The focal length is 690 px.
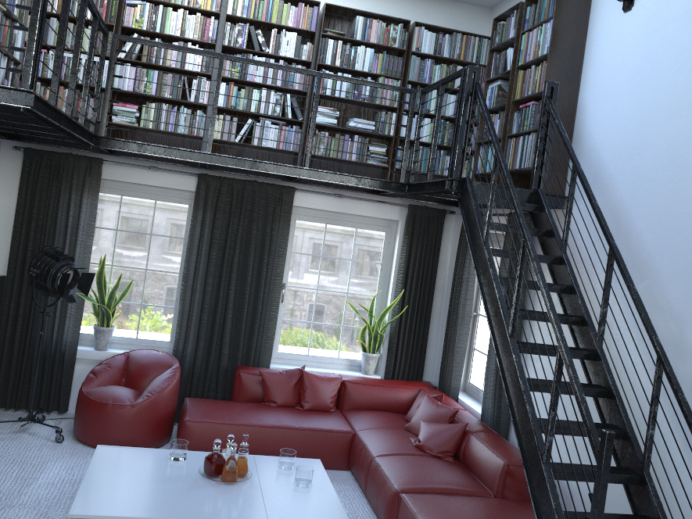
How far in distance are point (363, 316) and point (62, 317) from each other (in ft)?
9.49

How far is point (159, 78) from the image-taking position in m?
6.23

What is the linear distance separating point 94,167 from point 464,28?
3930 mm

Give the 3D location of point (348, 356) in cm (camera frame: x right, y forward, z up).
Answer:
(2, 721, -99)

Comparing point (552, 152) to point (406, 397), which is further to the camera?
point (406, 397)

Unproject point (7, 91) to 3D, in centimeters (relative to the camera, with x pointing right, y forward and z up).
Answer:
(-165, 334, 82)

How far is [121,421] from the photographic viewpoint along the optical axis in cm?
568

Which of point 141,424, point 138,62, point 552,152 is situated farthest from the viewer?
point 138,62

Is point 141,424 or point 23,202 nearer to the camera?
point 141,424

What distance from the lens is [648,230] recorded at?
13.9 ft

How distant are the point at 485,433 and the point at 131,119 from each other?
4.07m

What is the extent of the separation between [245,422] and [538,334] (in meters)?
2.49

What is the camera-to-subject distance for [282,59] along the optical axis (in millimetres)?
6536

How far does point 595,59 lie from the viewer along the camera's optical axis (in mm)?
5031

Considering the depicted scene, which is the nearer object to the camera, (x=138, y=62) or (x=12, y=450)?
(x=12, y=450)

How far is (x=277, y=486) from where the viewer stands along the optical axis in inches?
190

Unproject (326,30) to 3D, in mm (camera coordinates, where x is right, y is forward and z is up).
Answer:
(-186, 6495, 2183)

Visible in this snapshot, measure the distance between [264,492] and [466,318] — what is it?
2744 millimetres

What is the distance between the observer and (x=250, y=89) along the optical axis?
6402 mm

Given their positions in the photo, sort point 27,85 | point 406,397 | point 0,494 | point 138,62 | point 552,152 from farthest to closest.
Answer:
1. point 406,397
2. point 138,62
3. point 552,152
4. point 0,494
5. point 27,85

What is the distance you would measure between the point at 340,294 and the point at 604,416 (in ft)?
11.6

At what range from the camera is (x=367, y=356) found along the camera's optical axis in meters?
7.04

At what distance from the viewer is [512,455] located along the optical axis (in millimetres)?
5045
